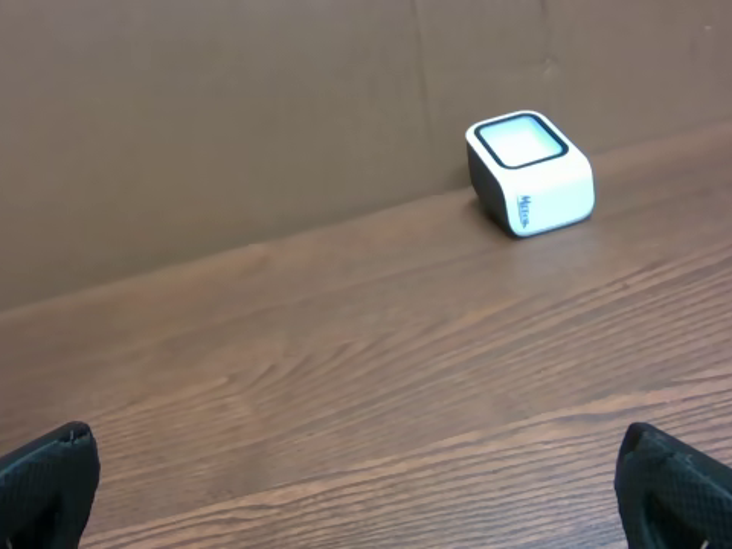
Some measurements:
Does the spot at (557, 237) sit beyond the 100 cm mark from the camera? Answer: No.
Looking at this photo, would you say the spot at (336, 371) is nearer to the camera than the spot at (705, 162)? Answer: Yes.
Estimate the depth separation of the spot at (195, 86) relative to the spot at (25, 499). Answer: Roughly 48.0 cm.
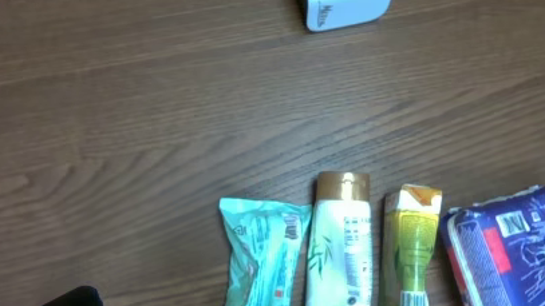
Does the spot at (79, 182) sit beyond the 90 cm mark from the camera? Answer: No.
